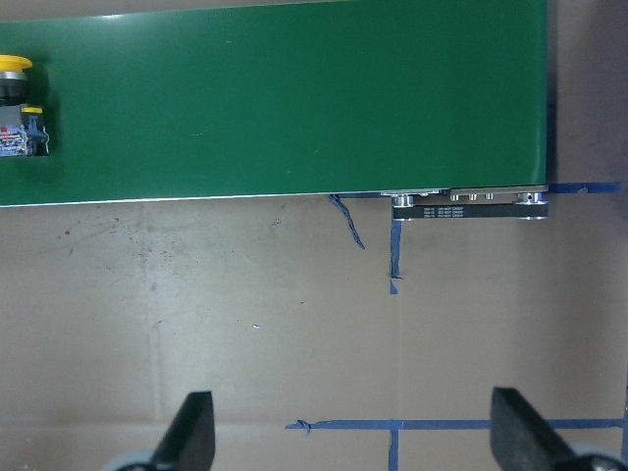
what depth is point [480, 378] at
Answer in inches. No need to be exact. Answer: The camera is 18in from point [480, 378].
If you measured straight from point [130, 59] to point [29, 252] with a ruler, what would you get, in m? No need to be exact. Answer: approx 0.23m
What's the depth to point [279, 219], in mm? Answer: It's about 452mm away.
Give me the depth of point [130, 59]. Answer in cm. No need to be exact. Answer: It's 37cm away.
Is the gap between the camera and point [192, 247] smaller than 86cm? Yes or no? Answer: yes
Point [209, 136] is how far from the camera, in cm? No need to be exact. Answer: 37cm, roughly.
